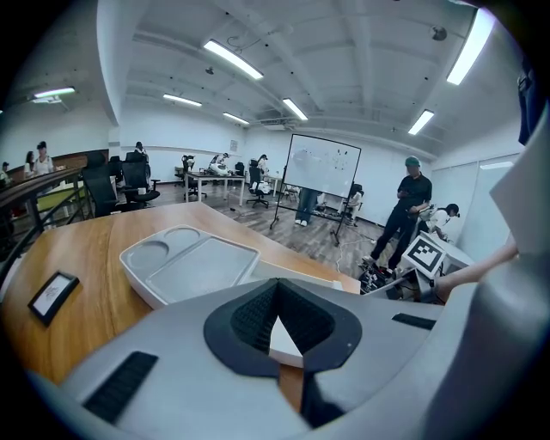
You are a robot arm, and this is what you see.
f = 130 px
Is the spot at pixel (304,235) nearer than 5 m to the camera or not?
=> yes
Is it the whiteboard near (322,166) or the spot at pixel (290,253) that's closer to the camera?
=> The spot at pixel (290,253).
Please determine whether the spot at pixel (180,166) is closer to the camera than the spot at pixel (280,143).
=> yes
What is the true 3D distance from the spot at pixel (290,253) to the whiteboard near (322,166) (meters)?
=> ~2.25 m
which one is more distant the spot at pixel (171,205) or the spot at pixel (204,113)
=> I'd go with the spot at pixel (204,113).
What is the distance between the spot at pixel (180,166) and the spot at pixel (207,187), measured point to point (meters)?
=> I'd say 1.67 m.
